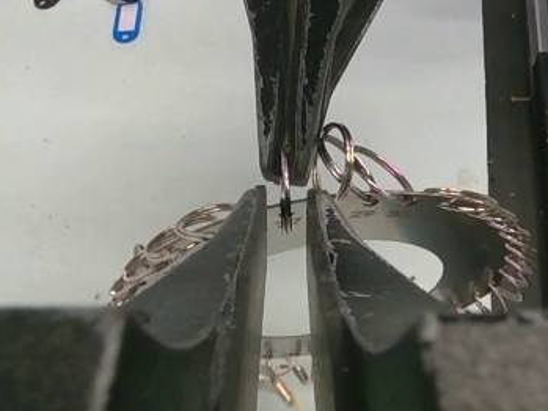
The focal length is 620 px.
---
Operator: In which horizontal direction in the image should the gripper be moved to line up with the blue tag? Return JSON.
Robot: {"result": "left"}
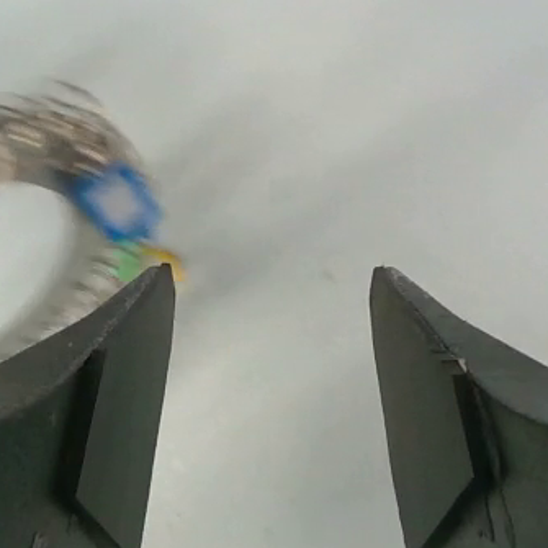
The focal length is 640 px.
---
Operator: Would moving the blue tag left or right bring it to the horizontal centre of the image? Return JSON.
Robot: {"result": "right"}
